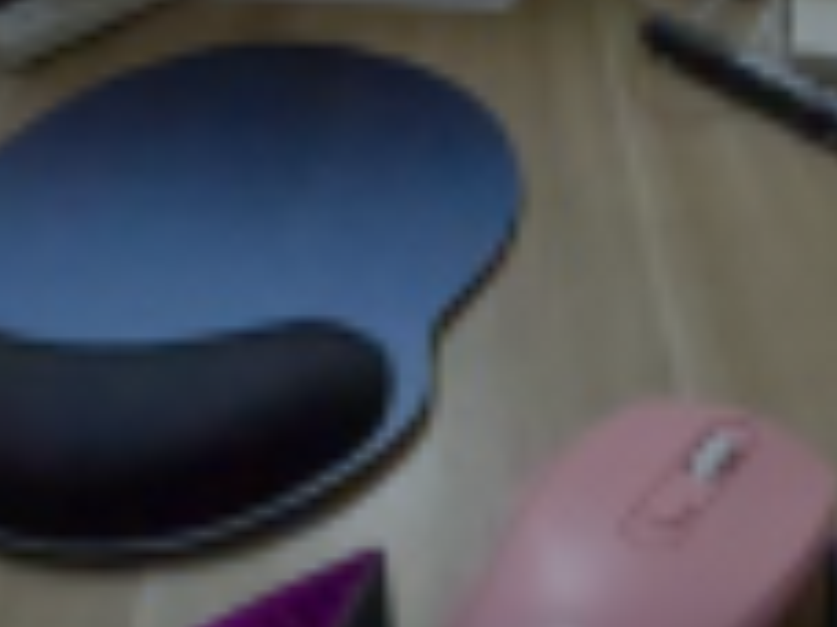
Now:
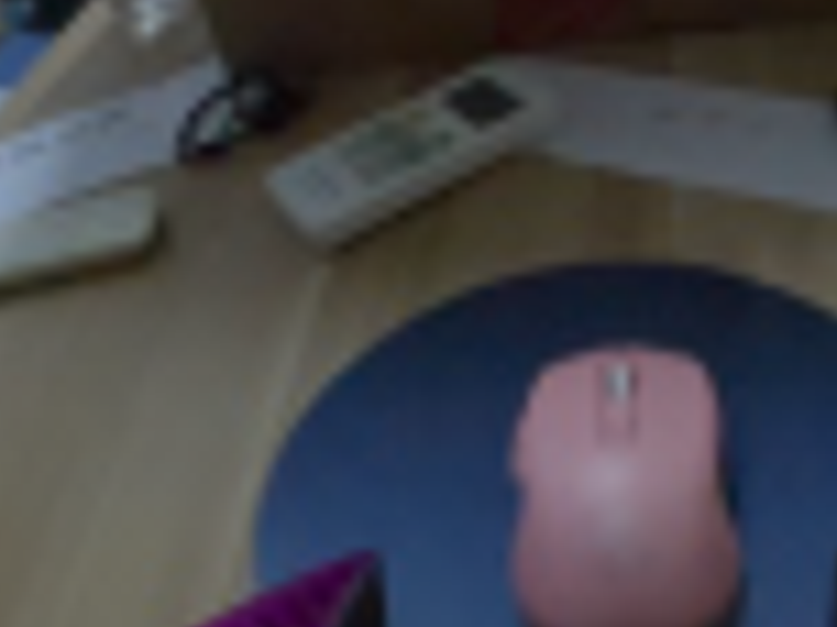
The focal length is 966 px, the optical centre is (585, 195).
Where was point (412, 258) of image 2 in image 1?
[86, 67]
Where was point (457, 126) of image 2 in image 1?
out of view
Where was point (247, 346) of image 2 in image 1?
out of view
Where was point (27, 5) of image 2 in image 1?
out of view
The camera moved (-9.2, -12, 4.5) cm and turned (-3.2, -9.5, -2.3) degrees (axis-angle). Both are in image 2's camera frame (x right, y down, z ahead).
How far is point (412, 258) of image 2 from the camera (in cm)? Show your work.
Match in image 1: (86, 67)
Lens distortion: too large to triangulate
Estimated depth ≈ 40.0 cm
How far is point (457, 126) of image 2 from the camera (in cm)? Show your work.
Match in image 1: out of view, so can't triangulate
Estimated depth ≈ 44.2 cm
